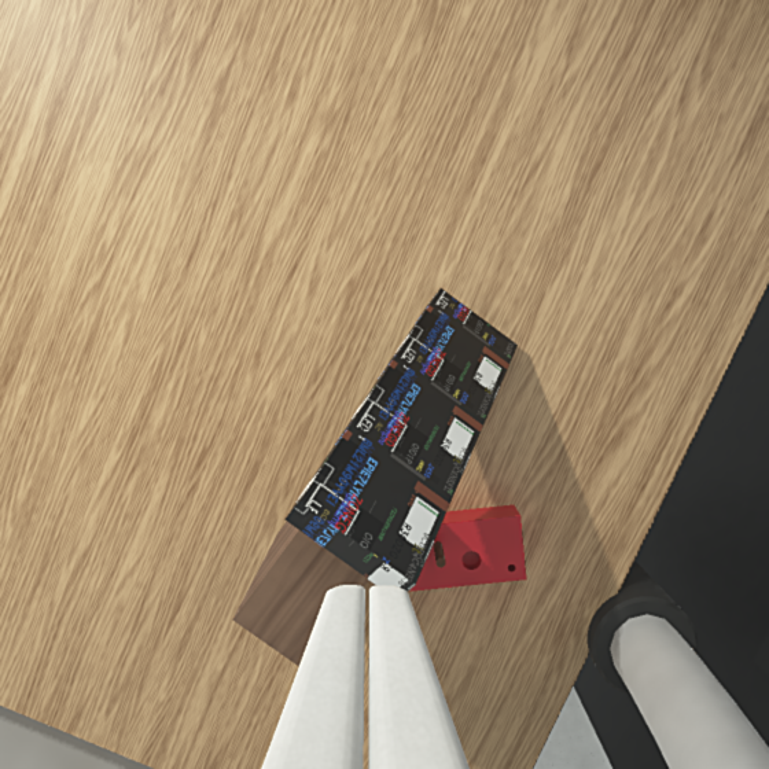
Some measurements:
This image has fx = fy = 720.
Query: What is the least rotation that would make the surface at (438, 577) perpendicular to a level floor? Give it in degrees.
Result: 90
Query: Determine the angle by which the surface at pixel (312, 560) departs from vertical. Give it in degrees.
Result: 90
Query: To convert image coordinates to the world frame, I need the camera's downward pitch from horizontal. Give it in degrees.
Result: 84
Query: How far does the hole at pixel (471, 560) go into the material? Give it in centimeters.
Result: 1.1
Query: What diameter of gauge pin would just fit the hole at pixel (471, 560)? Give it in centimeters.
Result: 1.6
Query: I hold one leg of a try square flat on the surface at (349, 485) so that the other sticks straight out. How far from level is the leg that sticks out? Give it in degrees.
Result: 36
